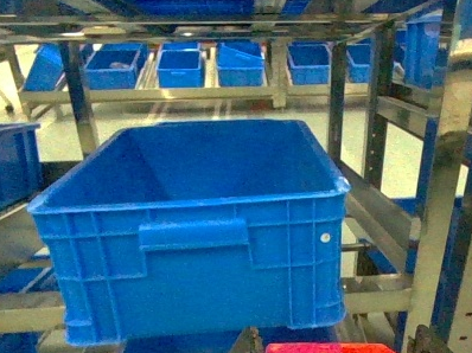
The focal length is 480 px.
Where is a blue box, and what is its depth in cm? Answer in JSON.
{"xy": [115, 229], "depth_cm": 47.4}
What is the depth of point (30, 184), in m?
1.22
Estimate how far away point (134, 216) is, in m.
0.47
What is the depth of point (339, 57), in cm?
119.9
